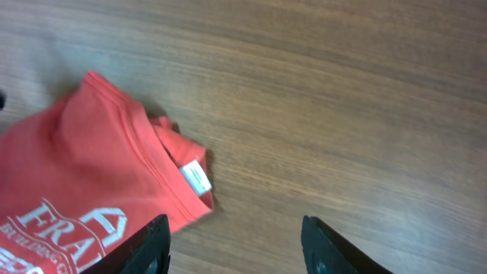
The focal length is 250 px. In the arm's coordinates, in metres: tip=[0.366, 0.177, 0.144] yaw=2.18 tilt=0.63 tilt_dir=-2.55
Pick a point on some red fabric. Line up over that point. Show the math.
Red fabric: at (92, 159)
Going straight down, the gripper lands at: (240, 202)
Gap right in the image ≈ -0.138 m
Gap up in the image ≈ 0.039 m
Image right, in the arm's axes = (cos(yaw), sin(yaw)) = (cos(2.18), sin(2.18)) = (-0.572, 0.820)
Image up, in the arm's axes = (-sin(yaw), cos(yaw)) = (-0.820, -0.572)
Move = gap right × image right + gap up × image up = -0.138 × (-0.572, 0.820) + 0.039 × (-0.820, -0.572) = (0.047, -0.135) m
Goal = tip + move = (0.366, 0.177) + (0.047, -0.135) = (0.413, 0.042) m
Distance to move = √(0.047² + (-0.135)²) = 0.143 m
Lined up before the move (within 0.02 m)? 0.143 ≥ 0.02, so no
